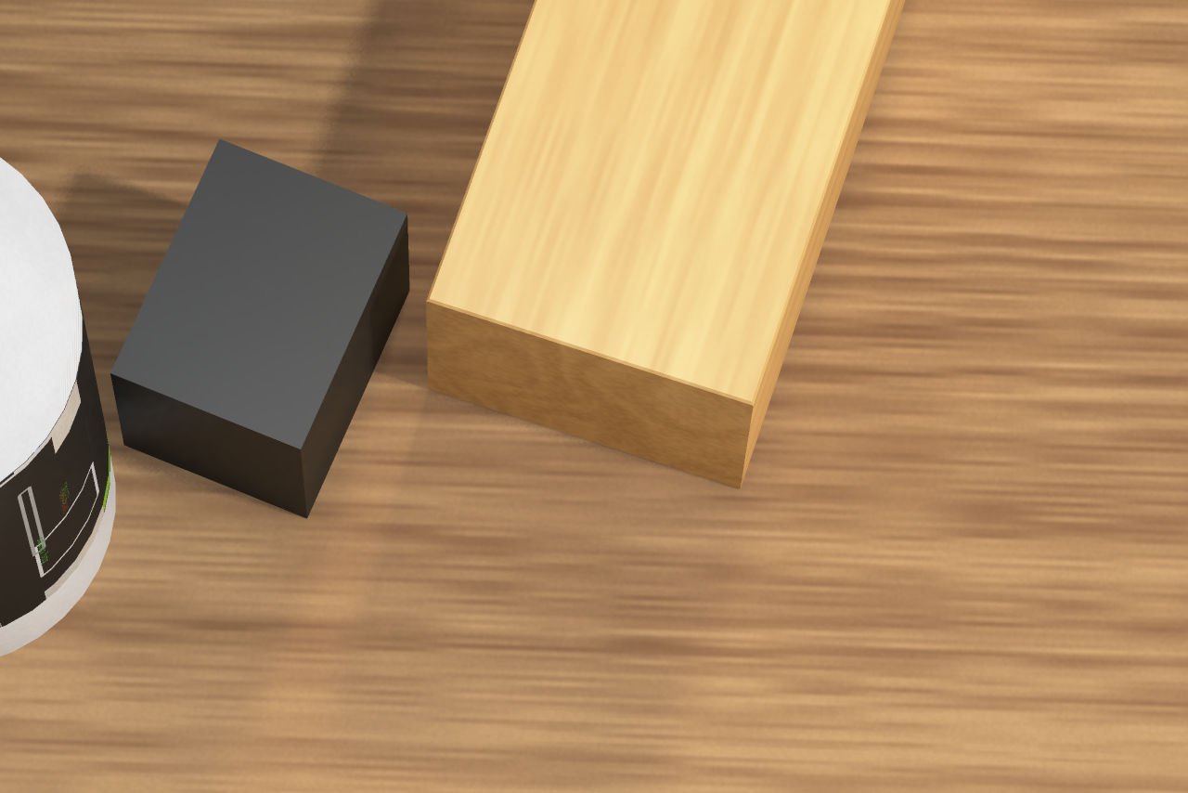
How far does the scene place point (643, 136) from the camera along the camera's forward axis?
2.750 ft

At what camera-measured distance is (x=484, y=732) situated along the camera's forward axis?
2.794 ft

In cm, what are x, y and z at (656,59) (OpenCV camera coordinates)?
(1.0, -5.2, 84.2)

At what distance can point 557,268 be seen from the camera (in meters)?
0.831

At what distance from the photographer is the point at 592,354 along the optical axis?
82.7 cm

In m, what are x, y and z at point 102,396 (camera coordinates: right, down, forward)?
(-0.078, 0.000, 0.868)

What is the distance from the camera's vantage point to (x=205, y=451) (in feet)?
2.789

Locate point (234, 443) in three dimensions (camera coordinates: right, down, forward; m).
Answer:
(-0.055, 0.007, 0.840)

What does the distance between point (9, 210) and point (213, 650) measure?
112mm

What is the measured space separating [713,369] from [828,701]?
6.1cm

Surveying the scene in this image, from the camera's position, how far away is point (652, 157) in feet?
2.746

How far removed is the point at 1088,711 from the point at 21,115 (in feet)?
0.640

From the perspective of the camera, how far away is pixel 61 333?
30.35 inches

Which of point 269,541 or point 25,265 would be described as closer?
point 25,265

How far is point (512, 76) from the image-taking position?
33.10 inches

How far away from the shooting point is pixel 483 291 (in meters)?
0.830

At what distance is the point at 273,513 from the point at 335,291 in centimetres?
4.4

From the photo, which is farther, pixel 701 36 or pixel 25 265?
pixel 701 36

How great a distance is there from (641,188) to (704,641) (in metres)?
0.074

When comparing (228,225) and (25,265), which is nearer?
(25,265)

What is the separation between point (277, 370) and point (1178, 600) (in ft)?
0.482
